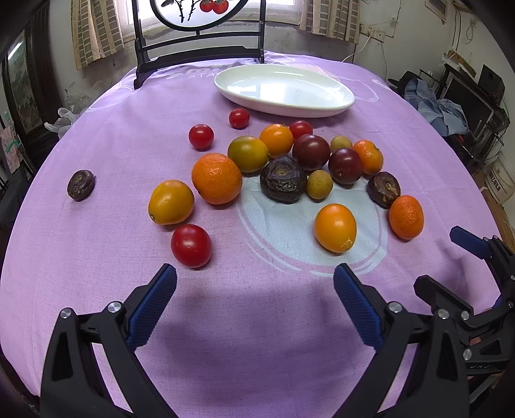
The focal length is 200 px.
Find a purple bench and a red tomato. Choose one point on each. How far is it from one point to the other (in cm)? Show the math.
Purple bench: pixel (257, 322), depth: about 12.4 cm
Red tomato: pixel (191, 246), depth: about 13.0 cm
Gap across the image: about 7.1 cm
Depth gap = 13.0 - 12.4 = 0.6 cm
Straight-line distance = sqrt(gap across the image^2 + depth gap^2) = sqrt(7.1^2 + 0.6^2) = 7.1 cm
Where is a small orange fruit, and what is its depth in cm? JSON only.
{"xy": [335, 227], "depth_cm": 13.8}
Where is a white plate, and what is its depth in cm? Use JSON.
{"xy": [285, 92], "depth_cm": 32.0}
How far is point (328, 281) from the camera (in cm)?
14.1
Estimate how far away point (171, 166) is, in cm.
20.8
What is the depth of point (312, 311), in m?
0.128
